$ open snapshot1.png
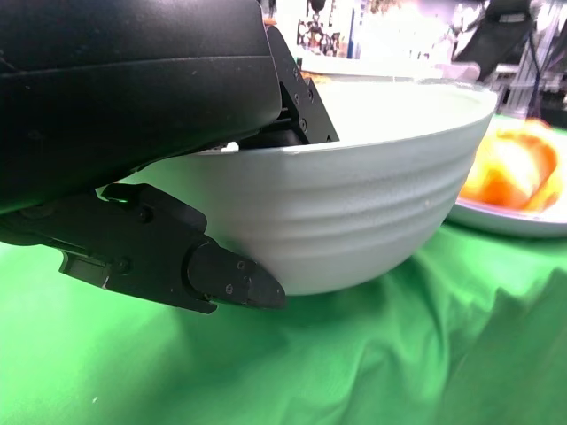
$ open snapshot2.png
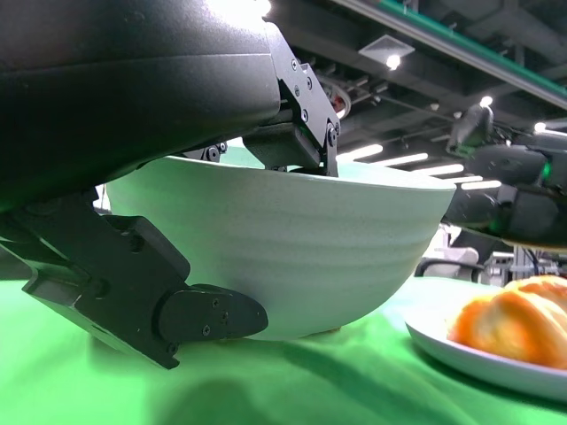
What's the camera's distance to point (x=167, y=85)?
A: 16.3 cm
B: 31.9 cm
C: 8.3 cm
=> C: 8.3 cm
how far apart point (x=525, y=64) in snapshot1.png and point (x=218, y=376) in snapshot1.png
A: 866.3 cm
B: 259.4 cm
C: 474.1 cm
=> B: 259.4 cm
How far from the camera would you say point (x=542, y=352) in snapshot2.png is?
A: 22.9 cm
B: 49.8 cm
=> A: 22.9 cm
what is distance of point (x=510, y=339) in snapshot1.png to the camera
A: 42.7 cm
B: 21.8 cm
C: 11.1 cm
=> B: 21.8 cm
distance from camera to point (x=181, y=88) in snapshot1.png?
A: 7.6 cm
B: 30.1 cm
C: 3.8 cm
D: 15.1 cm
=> A: 7.6 cm
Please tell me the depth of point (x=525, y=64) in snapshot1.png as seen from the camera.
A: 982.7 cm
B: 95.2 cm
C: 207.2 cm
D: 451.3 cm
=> C: 207.2 cm
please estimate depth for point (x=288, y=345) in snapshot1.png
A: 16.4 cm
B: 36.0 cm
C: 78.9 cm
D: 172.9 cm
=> A: 16.4 cm
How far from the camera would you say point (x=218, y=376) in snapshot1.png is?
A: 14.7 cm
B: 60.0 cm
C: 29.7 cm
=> A: 14.7 cm
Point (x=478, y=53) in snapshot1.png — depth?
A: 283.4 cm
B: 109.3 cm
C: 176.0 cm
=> C: 176.0 cm
